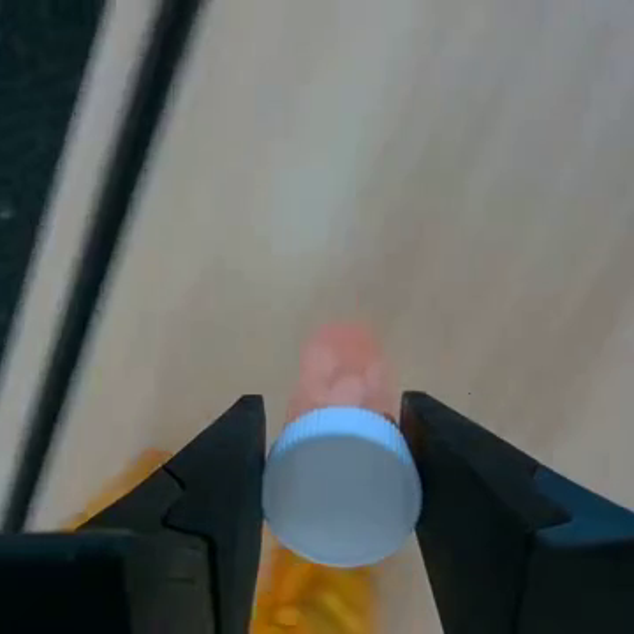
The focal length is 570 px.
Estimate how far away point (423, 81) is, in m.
0.153
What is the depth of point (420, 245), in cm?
16.1
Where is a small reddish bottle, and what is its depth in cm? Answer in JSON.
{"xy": [337, 374], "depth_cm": 17.2}
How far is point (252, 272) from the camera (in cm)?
17.0
